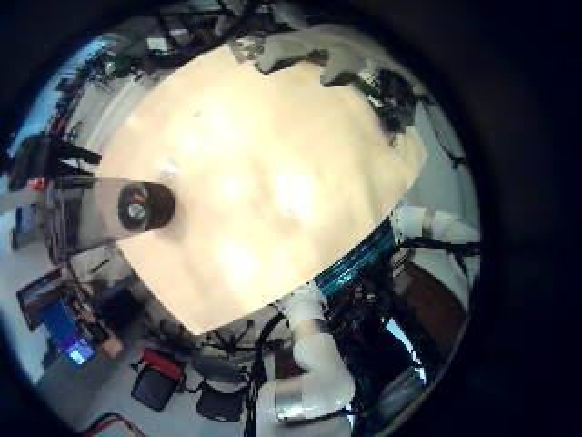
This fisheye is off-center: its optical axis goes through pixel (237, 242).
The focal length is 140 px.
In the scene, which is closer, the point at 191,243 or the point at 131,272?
the point at 191,243

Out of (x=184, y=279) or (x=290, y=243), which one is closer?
(x=290, y=243)

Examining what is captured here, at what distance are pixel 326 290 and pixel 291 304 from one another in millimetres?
137

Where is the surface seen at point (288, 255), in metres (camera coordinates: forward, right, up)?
(0.309, 0.121, -0.032)

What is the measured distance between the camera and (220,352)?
4.903 feet

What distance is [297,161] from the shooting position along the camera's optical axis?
0.253m

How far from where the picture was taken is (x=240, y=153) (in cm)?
26.8

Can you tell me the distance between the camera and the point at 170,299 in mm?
406

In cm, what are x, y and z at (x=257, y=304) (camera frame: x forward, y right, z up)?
(35.8, 5.7, -17.6)

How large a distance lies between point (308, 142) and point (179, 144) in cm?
30.7

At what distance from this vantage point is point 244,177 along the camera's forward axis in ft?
0.920

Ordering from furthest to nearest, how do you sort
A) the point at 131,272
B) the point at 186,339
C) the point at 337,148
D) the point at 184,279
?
the point at 186,339 > the point at 131,272 > the point at 184,279 > the point at 337,148

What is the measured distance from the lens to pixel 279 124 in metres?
0.235

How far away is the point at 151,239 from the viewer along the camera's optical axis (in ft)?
1.175

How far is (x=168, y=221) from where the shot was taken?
1.051 ft

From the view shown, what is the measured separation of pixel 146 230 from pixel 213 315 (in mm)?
314

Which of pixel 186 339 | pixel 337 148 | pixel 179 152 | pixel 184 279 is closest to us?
pixel 337 148

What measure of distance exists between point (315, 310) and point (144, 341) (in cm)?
252.1

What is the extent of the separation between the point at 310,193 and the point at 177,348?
2.253 meters

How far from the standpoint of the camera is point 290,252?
0.307 m

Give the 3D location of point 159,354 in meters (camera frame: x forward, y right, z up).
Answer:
(1.097, -0.866, -1.248)

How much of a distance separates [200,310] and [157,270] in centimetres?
18.6
